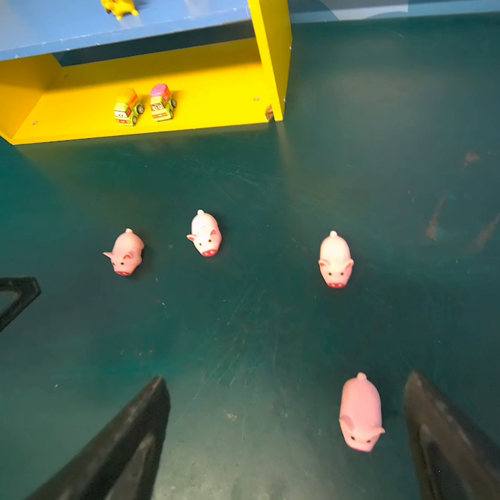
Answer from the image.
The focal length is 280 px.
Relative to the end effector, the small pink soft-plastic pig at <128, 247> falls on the left.
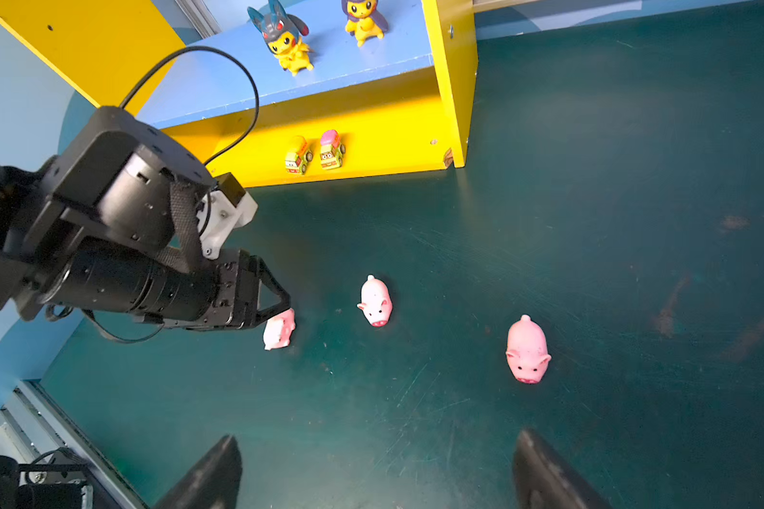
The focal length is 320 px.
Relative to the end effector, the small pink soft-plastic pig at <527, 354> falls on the right.
